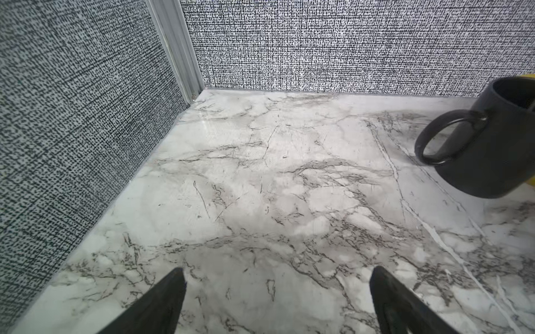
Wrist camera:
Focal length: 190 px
In the image from the wrist camera, what shift lines the gripper up on the black mug at (x=492, y=145)? Round it. Write numbers in words.
Answer:
Right twenty-one centimetres, up three centimetres.
Would the black mug at (x=492, y=145) remain out ahead of the end effector after it moves 5 centimetres forward?
Answer:
Yes.
